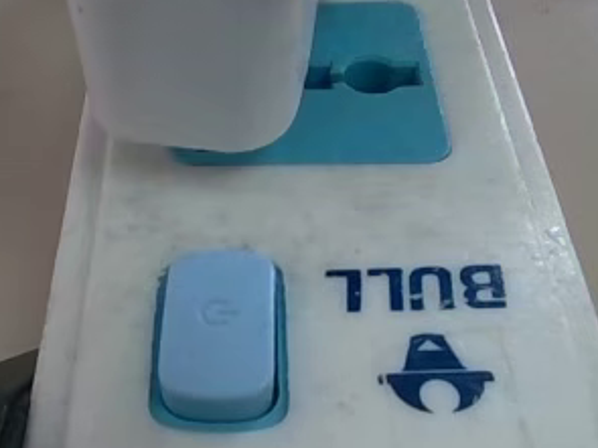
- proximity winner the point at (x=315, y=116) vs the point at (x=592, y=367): The point at (x=592, y=367)
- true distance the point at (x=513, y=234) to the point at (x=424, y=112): 2.1 centimeters
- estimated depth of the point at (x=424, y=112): 10.3 centimeters
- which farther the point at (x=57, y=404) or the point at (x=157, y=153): The point at (x=157, y=153)
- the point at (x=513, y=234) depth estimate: 9.0 centimeters
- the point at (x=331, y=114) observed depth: 10.2 centimeters
